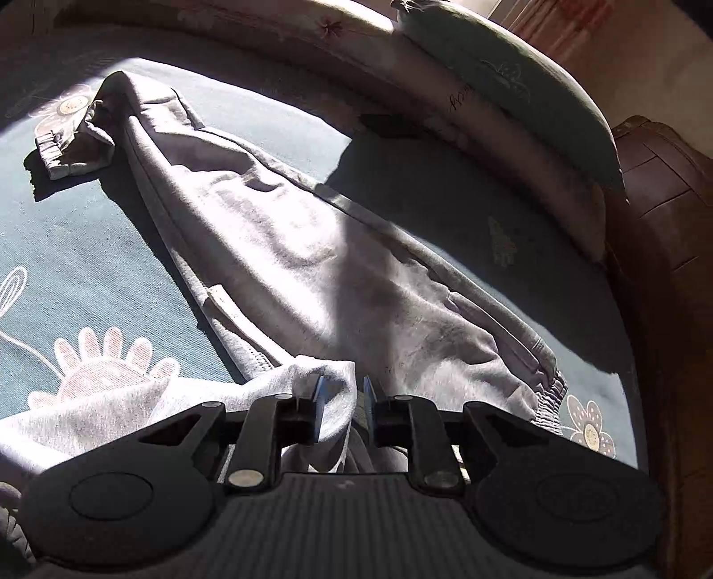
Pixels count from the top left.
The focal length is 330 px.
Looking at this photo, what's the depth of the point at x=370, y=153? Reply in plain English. Roughly 485 mm.
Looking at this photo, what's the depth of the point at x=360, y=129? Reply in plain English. Roughly 526 mm.
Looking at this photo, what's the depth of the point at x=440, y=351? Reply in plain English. Roughly 319 mm.
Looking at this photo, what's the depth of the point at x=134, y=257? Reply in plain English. Roughly 246 mm.
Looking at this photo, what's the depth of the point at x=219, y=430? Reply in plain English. Roughly 79 mm.
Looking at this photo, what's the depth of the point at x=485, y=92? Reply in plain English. Roughly 535 mm.
